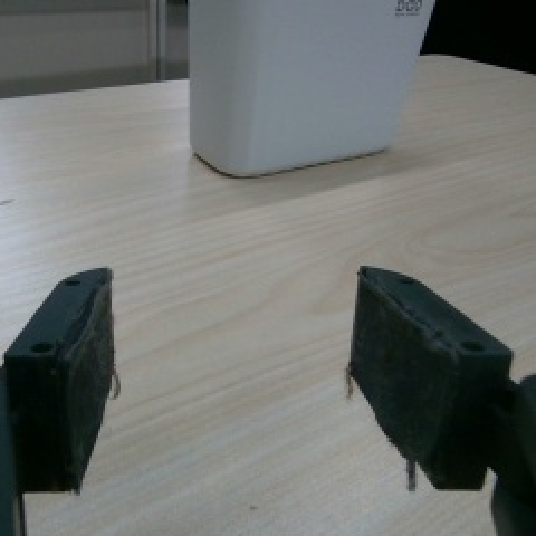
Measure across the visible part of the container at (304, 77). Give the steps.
True size ≈ 14.1 cm
Opposite edges: (190, 89), (407, 89)
Size in pixels = 407 - 190 = 217 px
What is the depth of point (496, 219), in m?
0.27
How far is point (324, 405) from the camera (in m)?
0.16
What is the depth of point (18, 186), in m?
0.28
